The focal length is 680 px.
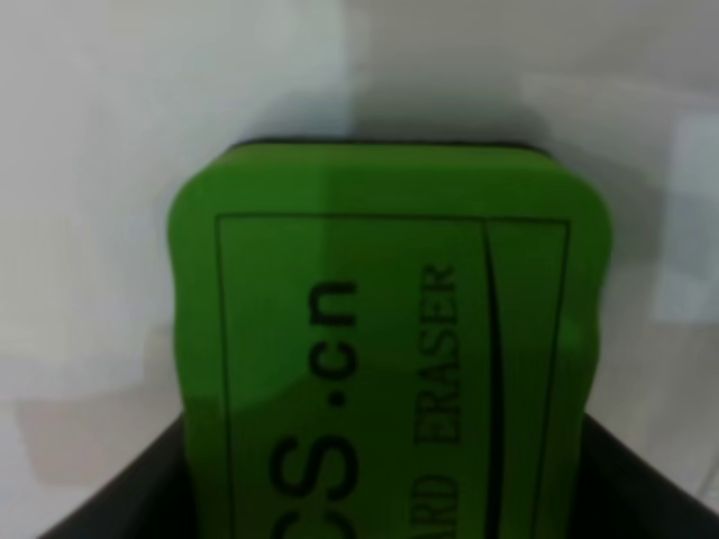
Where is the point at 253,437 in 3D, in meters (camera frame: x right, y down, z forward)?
(-0.014, 0.022, 0.091)

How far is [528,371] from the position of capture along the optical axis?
0.290ft

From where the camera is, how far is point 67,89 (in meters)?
0.106

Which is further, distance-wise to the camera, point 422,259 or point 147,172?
point 147,172

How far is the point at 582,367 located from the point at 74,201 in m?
0.085

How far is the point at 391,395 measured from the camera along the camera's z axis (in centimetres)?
8.9

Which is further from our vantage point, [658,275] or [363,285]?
[658,275]

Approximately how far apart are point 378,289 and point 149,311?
58 millimetres

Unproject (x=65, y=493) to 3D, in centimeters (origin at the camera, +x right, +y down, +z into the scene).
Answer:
(-6.5, 4.9, 15.1)

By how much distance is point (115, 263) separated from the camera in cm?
12.1

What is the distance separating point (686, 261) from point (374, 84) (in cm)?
5.9

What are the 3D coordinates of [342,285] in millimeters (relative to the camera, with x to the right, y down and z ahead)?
(-3, 2, 85)

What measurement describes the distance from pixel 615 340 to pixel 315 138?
0.211ft

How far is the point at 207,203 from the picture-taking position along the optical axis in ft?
0.271

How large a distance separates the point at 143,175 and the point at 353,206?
0.046 metres

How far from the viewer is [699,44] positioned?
0.320ft

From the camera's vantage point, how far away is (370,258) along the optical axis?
8.5cm

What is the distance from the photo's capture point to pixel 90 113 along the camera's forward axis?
0.353 ft

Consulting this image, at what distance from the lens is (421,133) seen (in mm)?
106

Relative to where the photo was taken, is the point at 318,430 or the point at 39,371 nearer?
the point at 318,430
